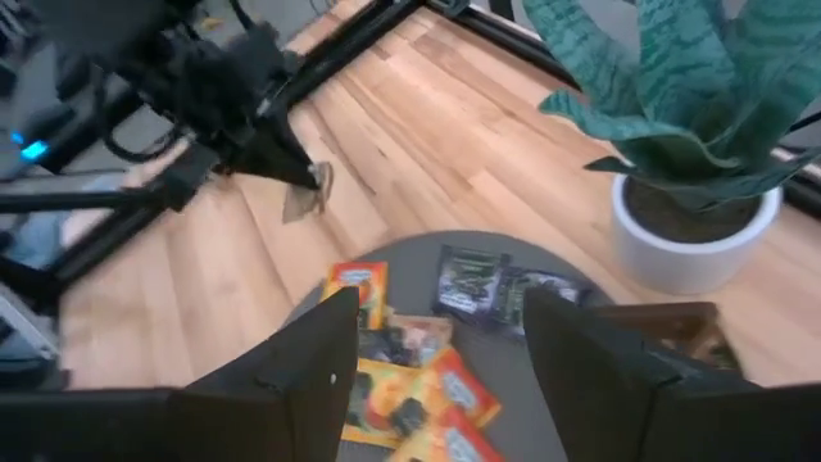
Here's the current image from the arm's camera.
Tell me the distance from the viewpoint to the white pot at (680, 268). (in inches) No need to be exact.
Roughly 11 inches.
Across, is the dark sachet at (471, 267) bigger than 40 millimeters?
Yes.
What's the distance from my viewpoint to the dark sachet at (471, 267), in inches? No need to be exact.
15 inches, roughly.
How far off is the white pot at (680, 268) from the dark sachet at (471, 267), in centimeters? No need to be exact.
About 17 centimeters apart.
